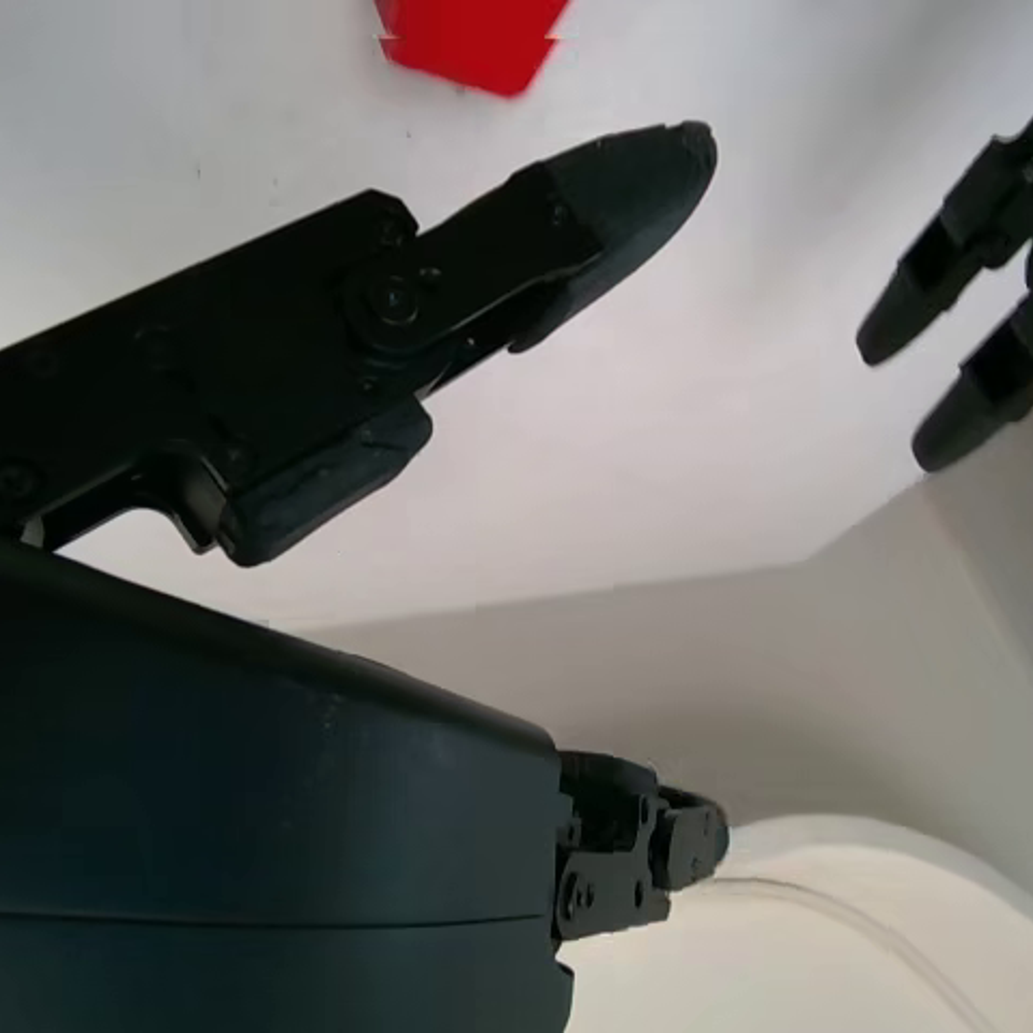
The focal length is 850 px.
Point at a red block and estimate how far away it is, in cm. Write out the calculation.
Position in the image: (487, 44)
Edges: (384, 48), (552, 48)
Apparent size = 552 - 384 = 168 px
Real size ~ 4.9 cm
Depth = focal length * real size / apparent size = 850 * 4.9 / 168 = 24.8 cm
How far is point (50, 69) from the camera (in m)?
0.264
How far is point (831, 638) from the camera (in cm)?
92.1
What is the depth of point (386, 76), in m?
0.296
